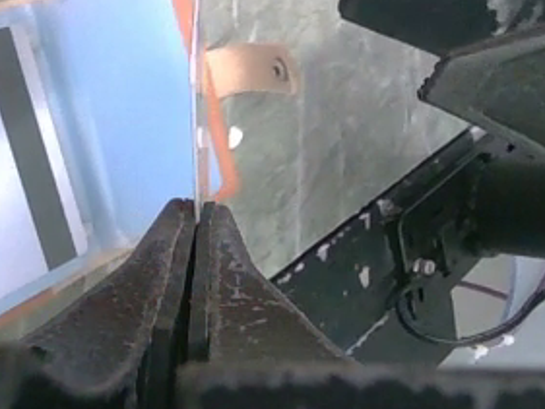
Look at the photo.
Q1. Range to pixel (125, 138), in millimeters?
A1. around 290 mm

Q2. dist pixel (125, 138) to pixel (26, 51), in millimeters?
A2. around 53 mm

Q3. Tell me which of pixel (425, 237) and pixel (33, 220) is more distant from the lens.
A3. pixel (425, 237)

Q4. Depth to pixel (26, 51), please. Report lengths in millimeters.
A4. around 254 mm

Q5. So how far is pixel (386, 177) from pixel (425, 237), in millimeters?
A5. around 46 mm

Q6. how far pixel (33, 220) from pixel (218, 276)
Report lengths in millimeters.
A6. around 170 mm

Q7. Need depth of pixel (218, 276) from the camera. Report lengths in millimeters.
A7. around 110 mm

